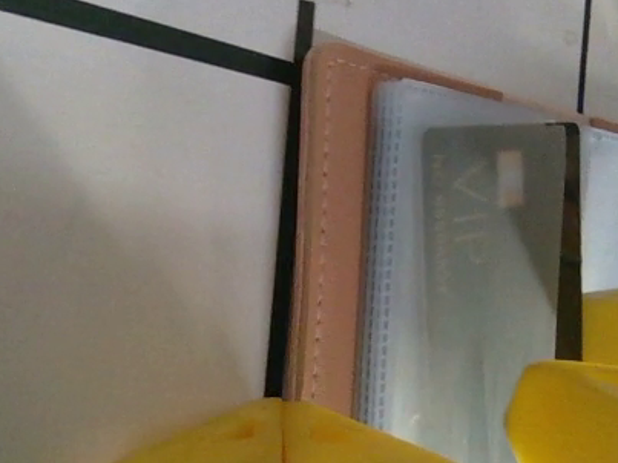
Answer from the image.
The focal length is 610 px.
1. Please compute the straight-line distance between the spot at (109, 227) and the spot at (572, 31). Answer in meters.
Somewhere around 0.137m.
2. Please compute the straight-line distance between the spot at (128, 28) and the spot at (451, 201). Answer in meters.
Somewhere around 0.069m.
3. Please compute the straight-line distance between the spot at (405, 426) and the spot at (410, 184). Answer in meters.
Somewhere around 0.045m.
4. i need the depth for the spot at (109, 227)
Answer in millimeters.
81mm.
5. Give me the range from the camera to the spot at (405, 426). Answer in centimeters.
11.4cm, roughly.
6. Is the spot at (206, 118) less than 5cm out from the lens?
No
